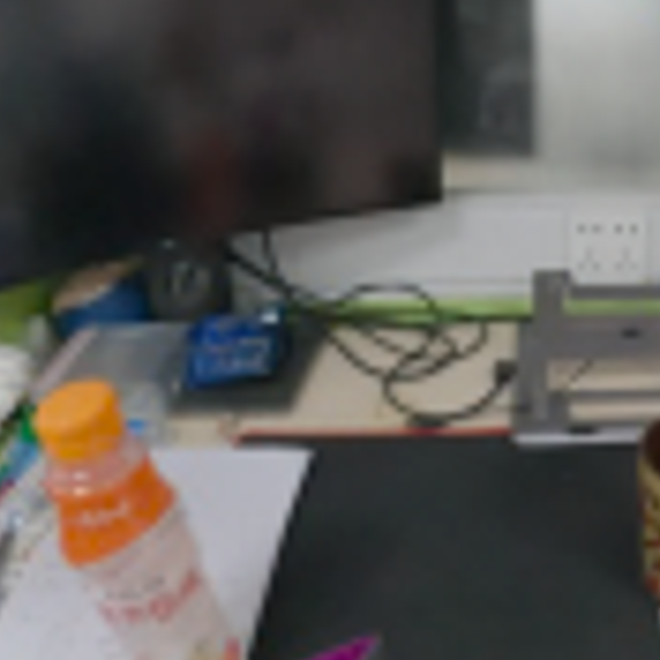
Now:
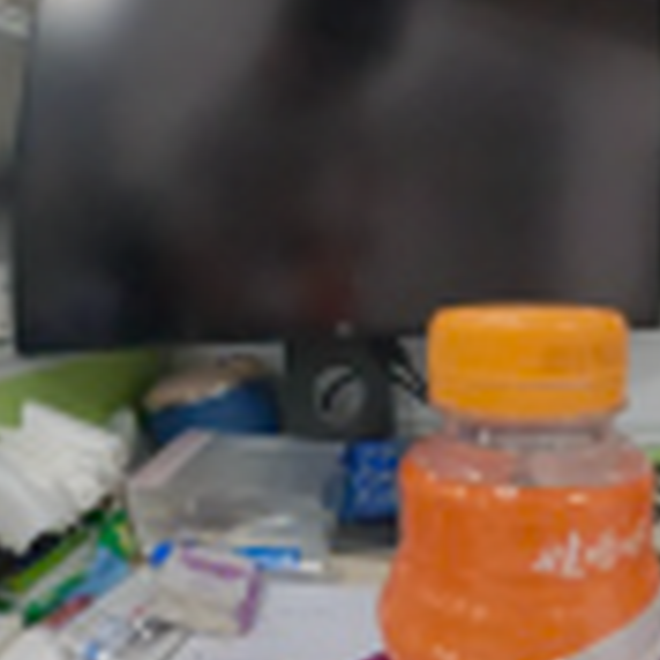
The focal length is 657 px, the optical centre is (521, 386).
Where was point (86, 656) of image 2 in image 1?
[9, 523]
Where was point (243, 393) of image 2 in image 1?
[121, 290]
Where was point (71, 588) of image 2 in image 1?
[1, 475]
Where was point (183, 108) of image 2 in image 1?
[29, 99]
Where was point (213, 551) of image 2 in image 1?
hidden
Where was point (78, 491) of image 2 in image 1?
out of view
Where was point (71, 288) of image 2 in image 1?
out of view
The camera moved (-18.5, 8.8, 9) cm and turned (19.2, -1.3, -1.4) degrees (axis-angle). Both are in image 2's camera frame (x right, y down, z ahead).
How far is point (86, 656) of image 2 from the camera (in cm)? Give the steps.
In image 1: (9, 523)
Lens distortion: too large to triangulate
Depth ≈ 25.8 cm
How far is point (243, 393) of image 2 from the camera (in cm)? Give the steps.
In image 1: (121, 290)
Lens distortion: too large to triangulate
Depth ≈ 54.3 cm
